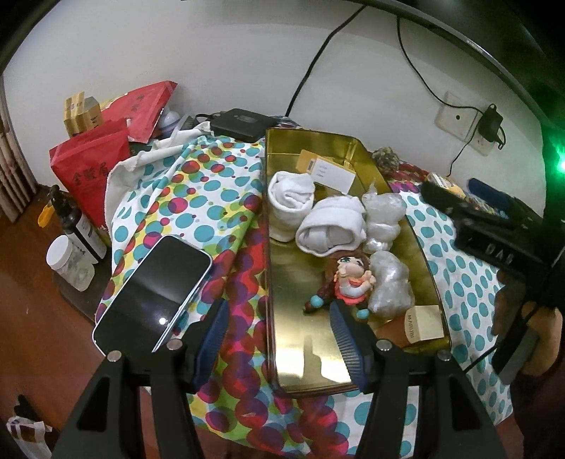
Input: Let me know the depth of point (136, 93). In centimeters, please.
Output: Depth: 34.9 cm.
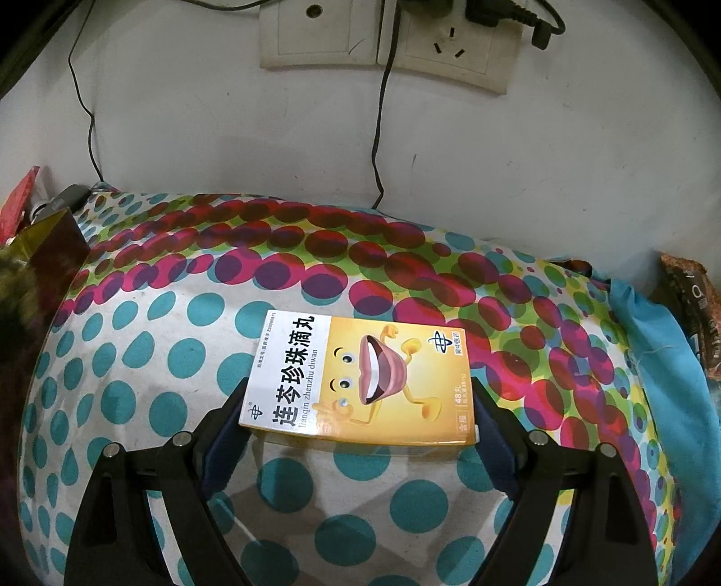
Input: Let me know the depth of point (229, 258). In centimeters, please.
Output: Depth: 17.3 cm.
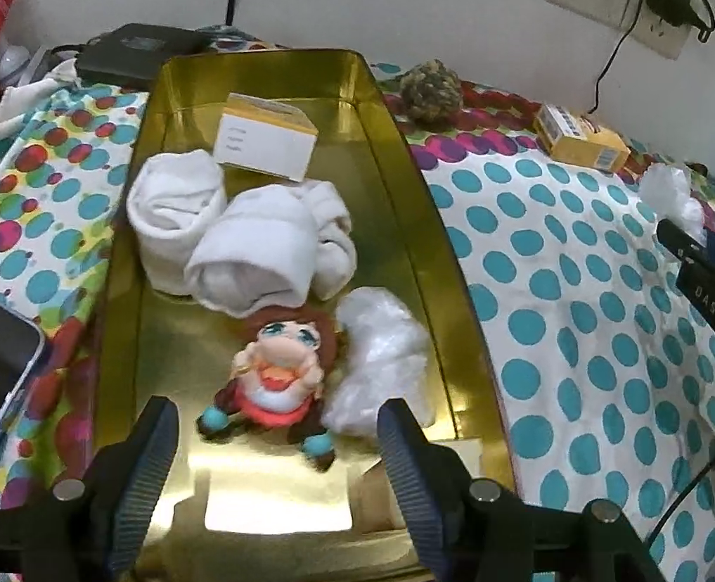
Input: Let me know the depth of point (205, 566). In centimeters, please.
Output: Depth: 15.1 cm.
